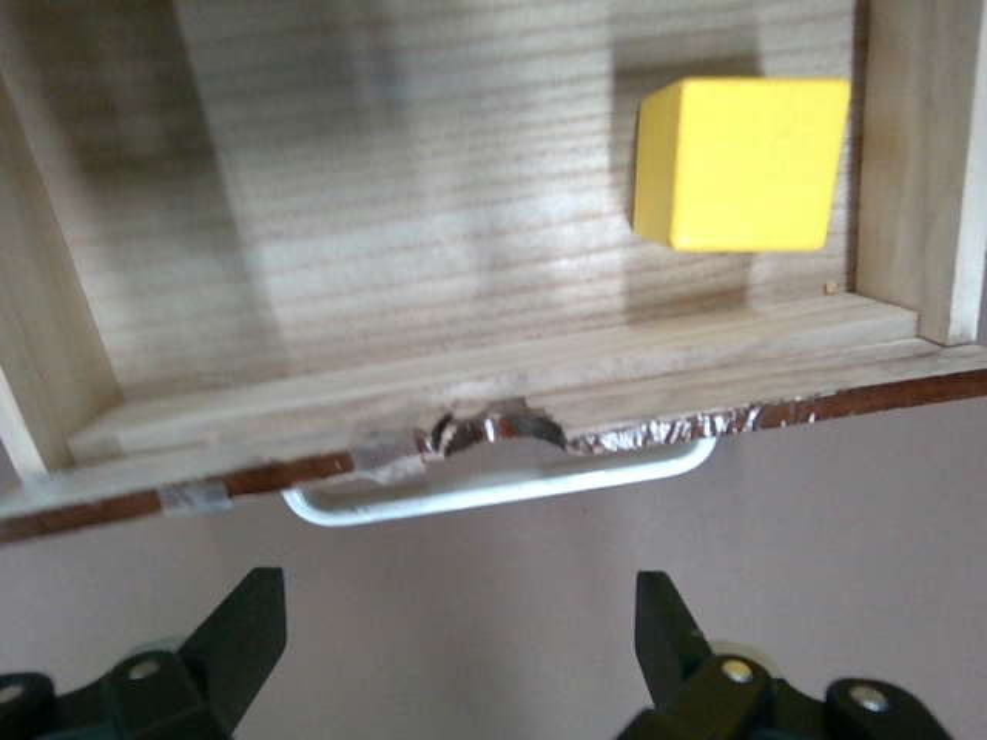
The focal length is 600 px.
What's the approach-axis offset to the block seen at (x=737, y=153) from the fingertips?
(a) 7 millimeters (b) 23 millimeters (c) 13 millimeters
(b)
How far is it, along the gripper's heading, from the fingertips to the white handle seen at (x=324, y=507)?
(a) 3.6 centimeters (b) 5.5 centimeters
(b)
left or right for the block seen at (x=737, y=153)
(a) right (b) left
(a)
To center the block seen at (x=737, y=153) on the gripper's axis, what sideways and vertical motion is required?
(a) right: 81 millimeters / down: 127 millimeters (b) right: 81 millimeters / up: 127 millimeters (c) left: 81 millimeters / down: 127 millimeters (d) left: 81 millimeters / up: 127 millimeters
(b)
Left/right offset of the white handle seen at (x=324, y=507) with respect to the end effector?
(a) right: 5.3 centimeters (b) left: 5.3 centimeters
(b)
